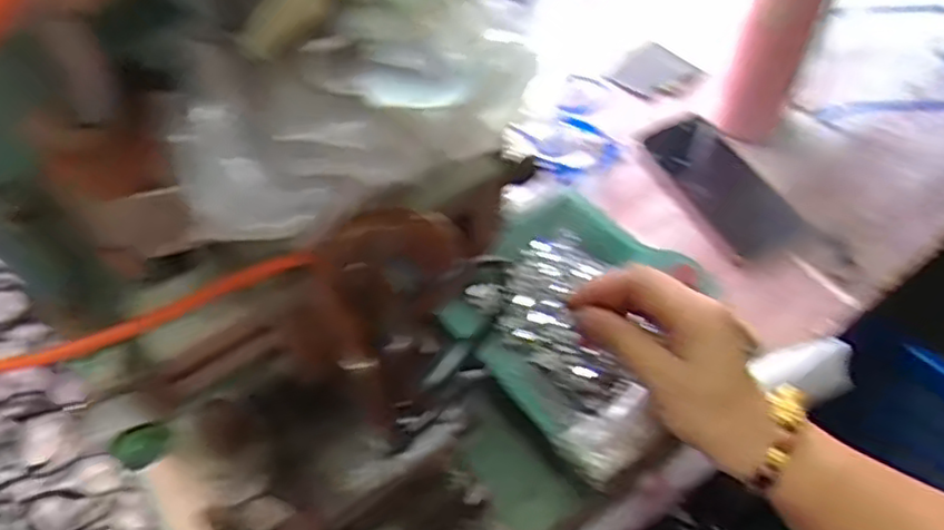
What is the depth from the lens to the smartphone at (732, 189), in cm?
66.4
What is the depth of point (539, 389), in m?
0.488
